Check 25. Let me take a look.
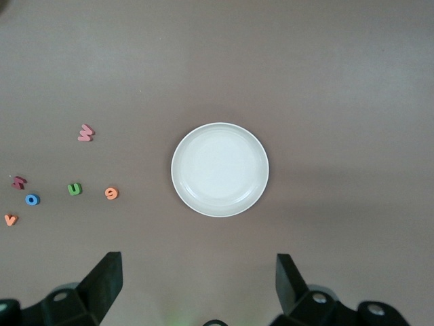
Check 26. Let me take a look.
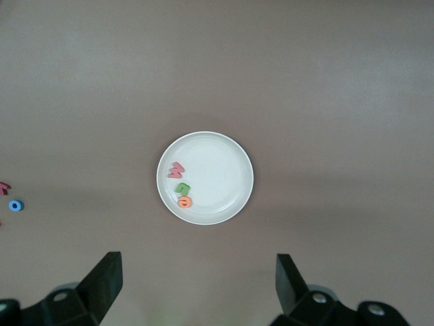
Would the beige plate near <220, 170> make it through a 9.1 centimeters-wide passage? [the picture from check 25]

No

